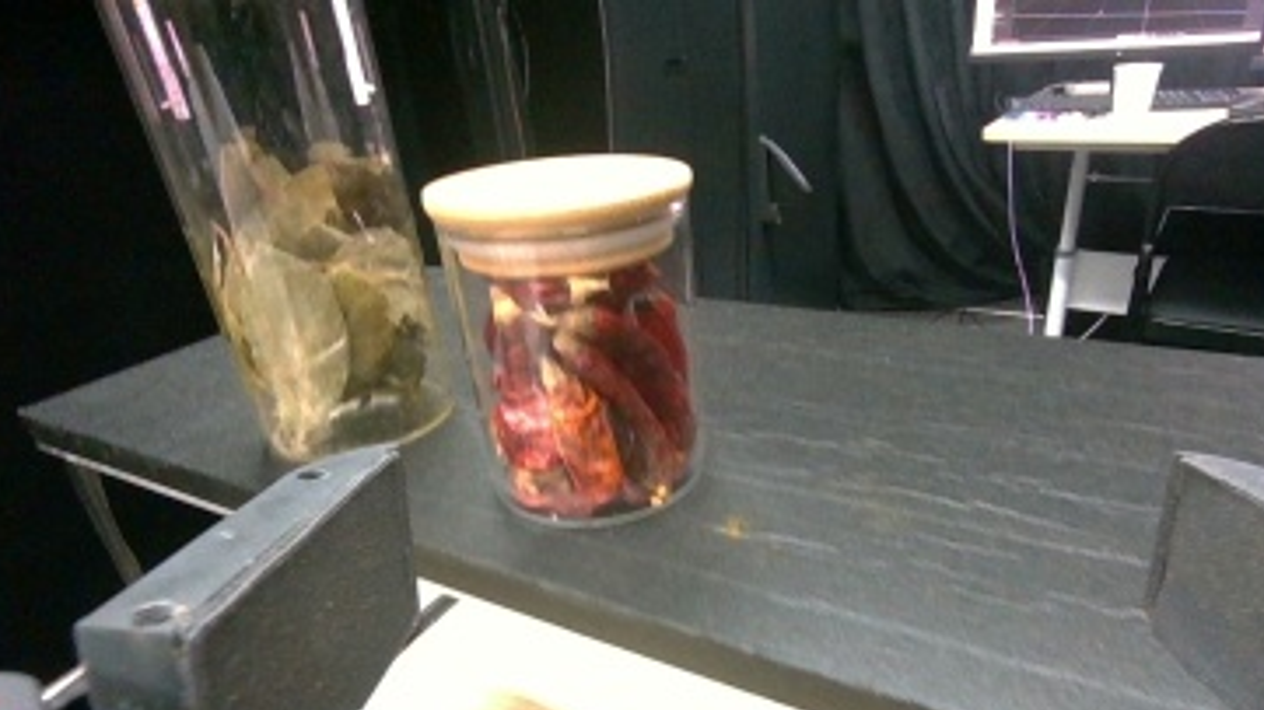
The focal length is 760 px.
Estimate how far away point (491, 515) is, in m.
0.216
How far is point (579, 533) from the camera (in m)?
0.205
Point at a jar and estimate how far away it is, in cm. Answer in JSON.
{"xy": [565, 236], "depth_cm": 17.1}
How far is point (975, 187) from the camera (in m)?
2.098
